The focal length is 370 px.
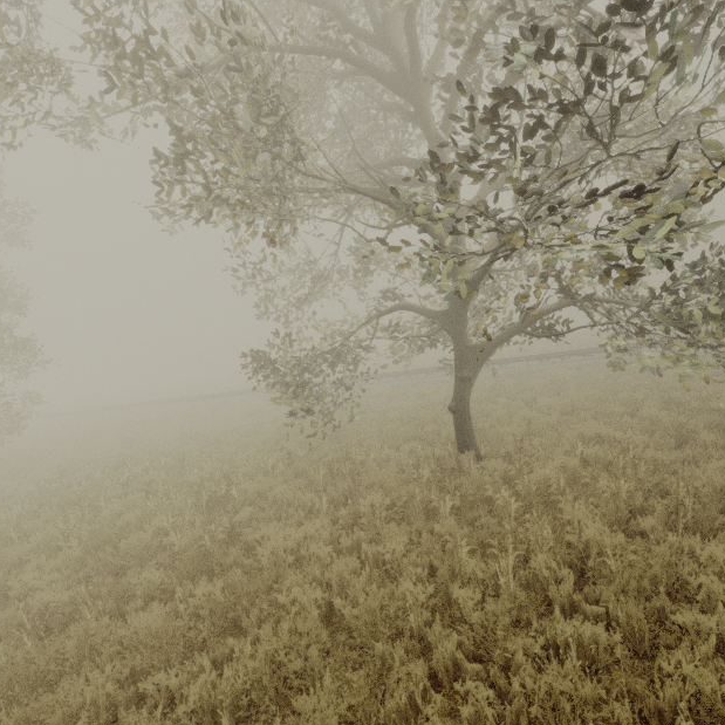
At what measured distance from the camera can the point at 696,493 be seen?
5224 mm

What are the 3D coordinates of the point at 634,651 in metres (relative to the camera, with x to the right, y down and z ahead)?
(2.71, 2.88, 3.70)

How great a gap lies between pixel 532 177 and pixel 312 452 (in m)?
9.84

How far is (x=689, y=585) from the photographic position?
4.31 metres

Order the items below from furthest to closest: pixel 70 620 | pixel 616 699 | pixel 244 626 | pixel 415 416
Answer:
pixel 415 416 → pixel 70 620 → pixel 244 626 → pixel 616 699

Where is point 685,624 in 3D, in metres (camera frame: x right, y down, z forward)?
(3.40, 2.76, 3.91)

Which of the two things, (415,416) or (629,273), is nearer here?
(629,273)

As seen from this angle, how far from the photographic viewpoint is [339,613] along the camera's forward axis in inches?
183

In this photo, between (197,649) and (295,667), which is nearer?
(295,667)

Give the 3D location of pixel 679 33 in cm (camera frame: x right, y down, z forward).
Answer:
(247, -256, 292)

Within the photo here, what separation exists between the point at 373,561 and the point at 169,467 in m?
9.74

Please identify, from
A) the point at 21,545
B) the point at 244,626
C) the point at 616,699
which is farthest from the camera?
the point at 21,545

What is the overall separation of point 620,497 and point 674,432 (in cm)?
402

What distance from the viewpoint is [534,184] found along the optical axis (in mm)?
9339

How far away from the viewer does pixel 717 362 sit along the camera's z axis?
7.94 meters

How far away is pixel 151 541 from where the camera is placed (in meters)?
7.07

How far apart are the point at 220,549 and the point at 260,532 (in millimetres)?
773

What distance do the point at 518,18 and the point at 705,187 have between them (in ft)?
12.1

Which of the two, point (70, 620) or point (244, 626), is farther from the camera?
point (70, 620)

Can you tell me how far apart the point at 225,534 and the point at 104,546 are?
8.93 feet

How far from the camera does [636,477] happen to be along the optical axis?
6220 mm

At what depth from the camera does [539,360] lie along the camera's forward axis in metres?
21.3

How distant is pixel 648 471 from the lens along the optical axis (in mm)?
6534
